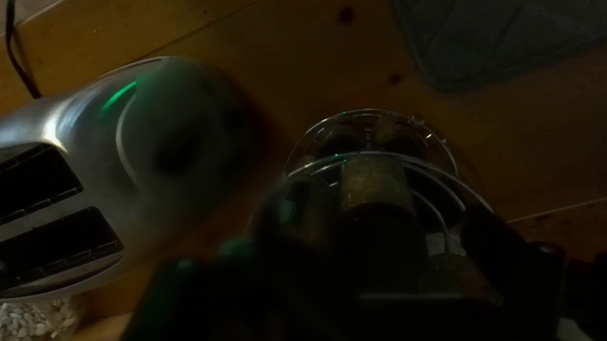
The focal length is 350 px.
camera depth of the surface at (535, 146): 366 millimetres.
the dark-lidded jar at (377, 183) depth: 189 millimetres.
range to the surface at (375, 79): 362 millimetres.
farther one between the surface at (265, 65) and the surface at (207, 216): The surface at (265, 65).
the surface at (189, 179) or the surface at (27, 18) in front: The surface at (189, 179).
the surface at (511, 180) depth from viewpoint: 383 millimetres.
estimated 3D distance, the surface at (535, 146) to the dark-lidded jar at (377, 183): 269 millimetres.
